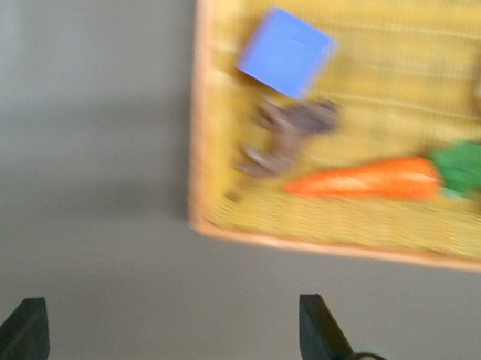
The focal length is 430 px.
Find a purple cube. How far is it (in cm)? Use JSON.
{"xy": [285, 55], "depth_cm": 37.4}
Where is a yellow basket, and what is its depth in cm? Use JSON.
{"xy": [414, 3], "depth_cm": 41.3}
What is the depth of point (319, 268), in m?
0.48
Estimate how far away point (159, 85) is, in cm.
45.6
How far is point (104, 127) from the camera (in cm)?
47.1
